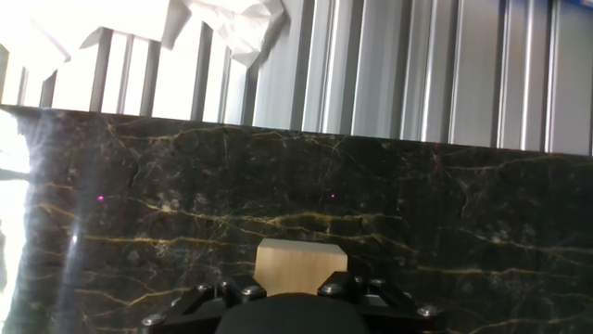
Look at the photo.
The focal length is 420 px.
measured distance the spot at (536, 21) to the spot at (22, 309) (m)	0.464
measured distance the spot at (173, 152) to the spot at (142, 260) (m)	0.086
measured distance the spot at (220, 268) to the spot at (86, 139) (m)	0.145
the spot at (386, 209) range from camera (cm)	32.7
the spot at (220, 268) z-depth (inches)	12.7
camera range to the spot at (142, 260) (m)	0.322
